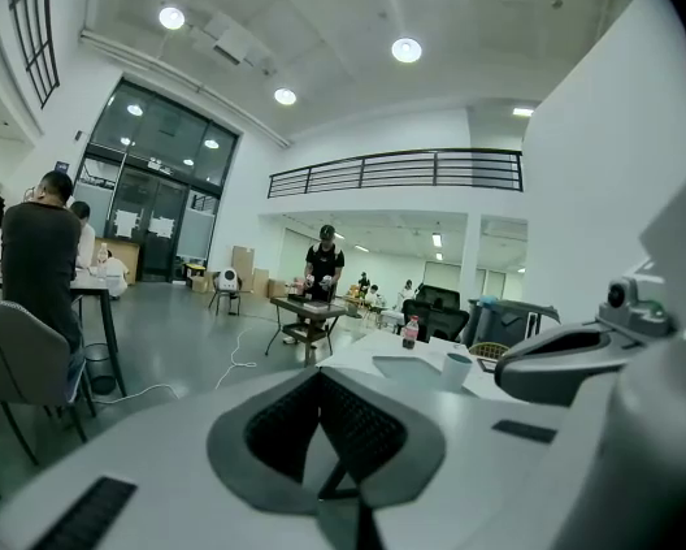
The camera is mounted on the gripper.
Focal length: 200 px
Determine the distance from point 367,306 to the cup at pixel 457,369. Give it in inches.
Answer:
Close to 210.2 in.
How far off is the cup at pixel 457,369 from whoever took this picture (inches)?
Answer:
19.1 in from the camera.
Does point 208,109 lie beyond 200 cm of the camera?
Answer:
yes
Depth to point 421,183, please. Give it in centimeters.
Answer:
The depth is 340.0 cm.
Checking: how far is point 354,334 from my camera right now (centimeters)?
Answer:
Somewhere near 384.9 cm.
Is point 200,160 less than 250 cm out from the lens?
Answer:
no
